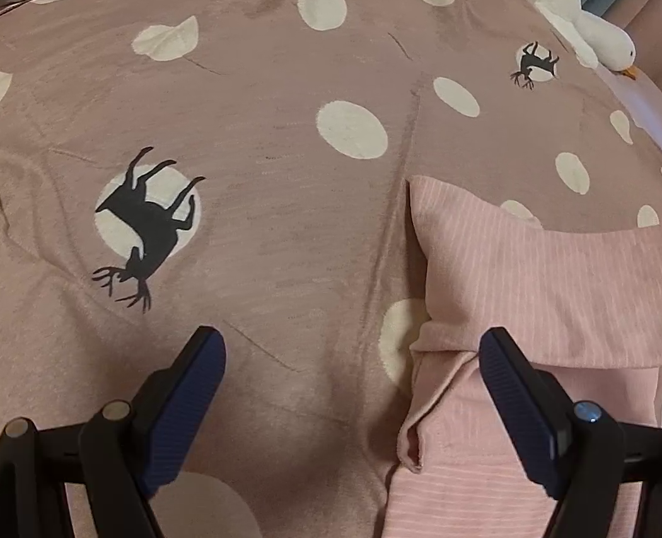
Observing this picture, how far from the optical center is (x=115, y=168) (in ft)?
0.720

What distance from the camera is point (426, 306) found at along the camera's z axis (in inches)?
10.41

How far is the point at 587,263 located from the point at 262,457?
0.242 m

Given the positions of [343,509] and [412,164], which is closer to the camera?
[343,509]

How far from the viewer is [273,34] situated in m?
0.336

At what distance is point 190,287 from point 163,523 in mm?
131

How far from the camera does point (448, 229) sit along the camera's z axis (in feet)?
0.863

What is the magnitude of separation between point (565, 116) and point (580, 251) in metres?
0.345

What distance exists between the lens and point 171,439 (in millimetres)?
78

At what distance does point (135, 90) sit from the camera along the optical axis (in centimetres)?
25.0

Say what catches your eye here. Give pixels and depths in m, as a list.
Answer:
- blanket [260, 133]: 0.279 m

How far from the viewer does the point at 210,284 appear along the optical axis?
21.5 centimetres

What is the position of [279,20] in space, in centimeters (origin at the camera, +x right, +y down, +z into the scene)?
(-5.9, -25.9, 34.5)

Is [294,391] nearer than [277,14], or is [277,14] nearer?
[294,391]

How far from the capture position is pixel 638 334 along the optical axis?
0.191m

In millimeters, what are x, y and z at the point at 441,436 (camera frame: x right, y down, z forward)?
(64, 102, 211)

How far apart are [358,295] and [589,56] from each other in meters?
0.719

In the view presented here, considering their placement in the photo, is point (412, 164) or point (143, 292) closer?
point (143, 292)
